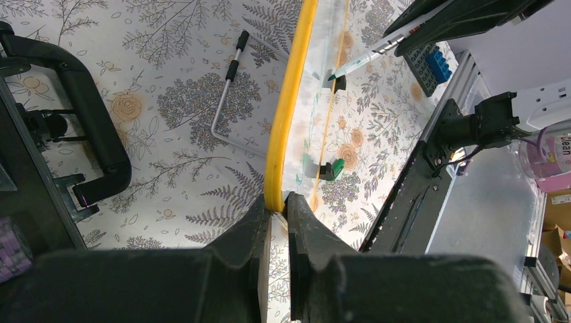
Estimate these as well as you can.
how far away is pixel (248,76) from the camera in this shot
(Unit: centimeters) Leave out the unit. Answer: 37.5
Which is further into the scene, pixel (152,164) or pixel (254,291)? Answer: pixel (152,164)
From pixel (248,76), how far is pixel (257,21), in centimeters? Leave out the unit. Answer: 8.5
Determine whether pixel (157,210) is positioned farther from the camera than pixel (396,157). Answer: Nope
Which has more distance from the camera: pixel (257,21) or pixel (448,227)? Answer: pixel (448,227)
Pixel (254,291) is how far from pixel (448,227), in centimeters? Leave out the unit. Answer: 62.7
